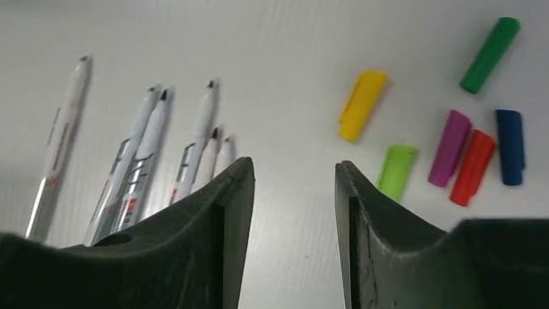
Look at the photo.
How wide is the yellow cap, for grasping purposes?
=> Approx. 1.4cm.
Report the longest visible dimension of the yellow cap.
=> Approx. 4.0cm.
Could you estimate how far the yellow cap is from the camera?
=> Approx. 21.6cm.
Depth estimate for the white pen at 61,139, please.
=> Approx. 24.1cm.
